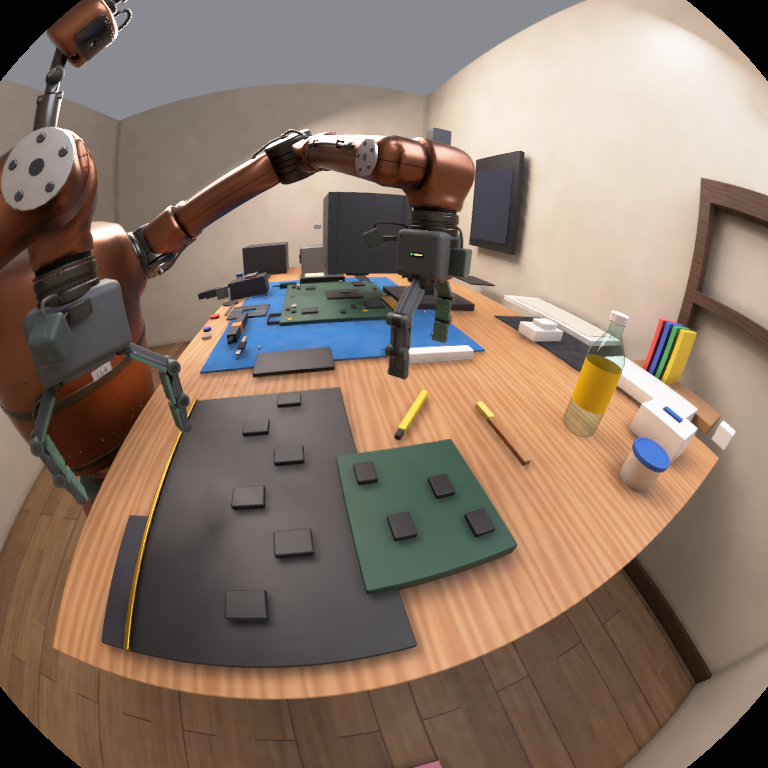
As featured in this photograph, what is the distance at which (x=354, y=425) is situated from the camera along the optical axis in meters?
0.45

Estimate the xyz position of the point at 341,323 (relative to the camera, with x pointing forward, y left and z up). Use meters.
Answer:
(0.823, 0.121, 0.173)

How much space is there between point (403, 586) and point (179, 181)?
3.15 meters

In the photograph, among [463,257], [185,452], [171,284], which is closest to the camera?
[463,257]

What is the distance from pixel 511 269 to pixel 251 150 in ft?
7.81

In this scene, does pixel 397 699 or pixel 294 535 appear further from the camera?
pixel 397 699

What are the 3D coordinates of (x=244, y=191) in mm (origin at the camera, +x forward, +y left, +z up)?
(445, 272, 376)

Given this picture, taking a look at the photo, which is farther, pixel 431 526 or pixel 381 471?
pixel 381 471

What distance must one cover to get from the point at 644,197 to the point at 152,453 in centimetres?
154.0

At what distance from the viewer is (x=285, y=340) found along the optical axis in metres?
0.70

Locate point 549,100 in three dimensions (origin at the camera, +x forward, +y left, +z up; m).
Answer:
(0.805, -0.825, 1.413)

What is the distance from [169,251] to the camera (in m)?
0.46

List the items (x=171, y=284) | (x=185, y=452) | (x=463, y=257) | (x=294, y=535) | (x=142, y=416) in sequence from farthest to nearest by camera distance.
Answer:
(x=171, y=284), (x=142, y=416), (x=185, y=452), (x=463, y=257), (x=294, y=535)

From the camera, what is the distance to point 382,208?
785 mm

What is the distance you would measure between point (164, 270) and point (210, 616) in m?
0.64

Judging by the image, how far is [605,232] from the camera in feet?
2.75

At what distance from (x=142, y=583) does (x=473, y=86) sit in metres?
2.72

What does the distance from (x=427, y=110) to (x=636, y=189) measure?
2.39 m

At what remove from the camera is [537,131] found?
97.5 cm

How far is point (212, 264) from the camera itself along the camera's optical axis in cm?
227.6

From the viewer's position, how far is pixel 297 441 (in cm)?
39.2

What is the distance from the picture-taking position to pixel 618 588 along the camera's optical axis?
2.332 ft

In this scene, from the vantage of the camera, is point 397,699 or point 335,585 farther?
point 397,699
